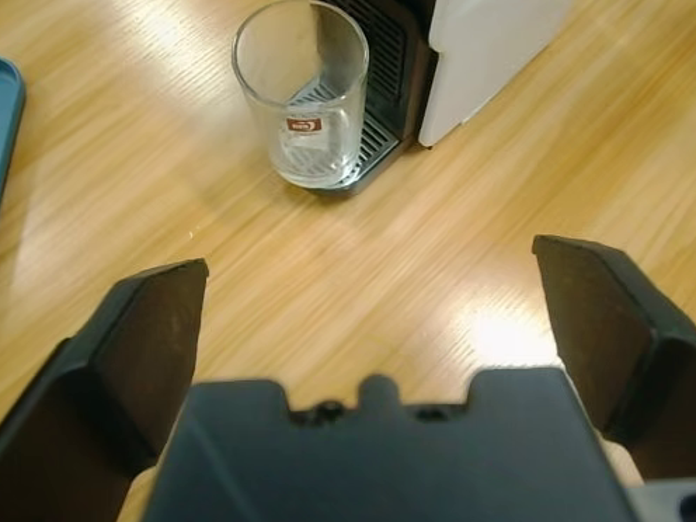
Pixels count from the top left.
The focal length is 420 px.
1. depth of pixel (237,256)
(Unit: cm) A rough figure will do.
It's roughly 31 cm from the lens.
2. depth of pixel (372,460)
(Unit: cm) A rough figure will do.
It's roughly 5 cm from the lens.
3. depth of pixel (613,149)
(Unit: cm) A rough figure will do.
It's roughly 34 cm from the lens.
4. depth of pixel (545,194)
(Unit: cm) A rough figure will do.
It's roughly 33 cm from the lens.
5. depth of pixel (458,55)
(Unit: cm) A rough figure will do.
It's roughly 25 cm from the lens.
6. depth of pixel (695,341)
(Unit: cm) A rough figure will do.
It's roughly 7 cm from the lens.
